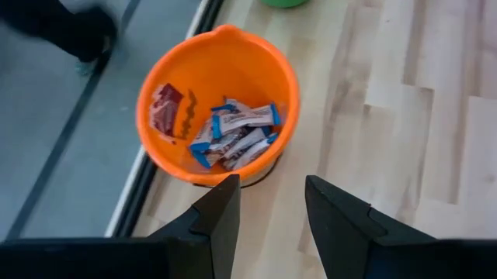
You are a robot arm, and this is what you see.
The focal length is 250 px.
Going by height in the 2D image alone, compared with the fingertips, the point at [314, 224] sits lower.
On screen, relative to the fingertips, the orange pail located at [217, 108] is higher.
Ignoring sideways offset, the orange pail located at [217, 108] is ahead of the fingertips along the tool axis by 27 cm.
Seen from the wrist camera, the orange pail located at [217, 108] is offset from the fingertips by 6 cm to the left.
